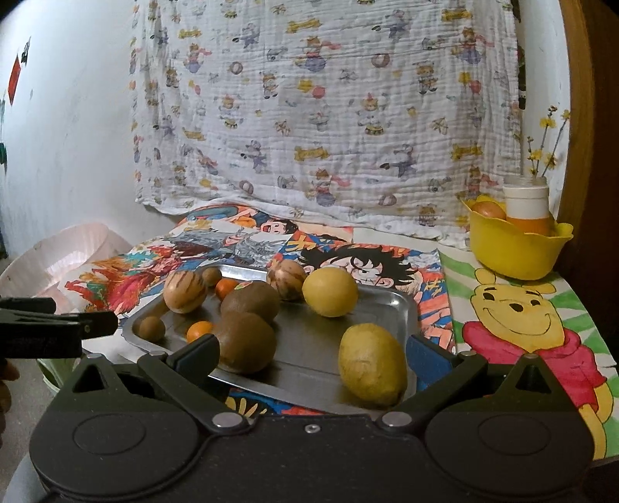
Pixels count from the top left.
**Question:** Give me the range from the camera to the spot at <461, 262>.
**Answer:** 46.8 centimeters

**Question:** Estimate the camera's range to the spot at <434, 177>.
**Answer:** 50.7 centimeters

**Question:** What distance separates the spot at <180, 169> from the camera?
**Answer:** 67.1 centimeters

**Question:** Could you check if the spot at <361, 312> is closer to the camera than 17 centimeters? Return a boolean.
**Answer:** false

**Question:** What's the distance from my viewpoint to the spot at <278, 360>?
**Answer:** 26.6 centimeters

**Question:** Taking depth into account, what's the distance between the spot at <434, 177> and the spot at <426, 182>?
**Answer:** 2.0 centimeters

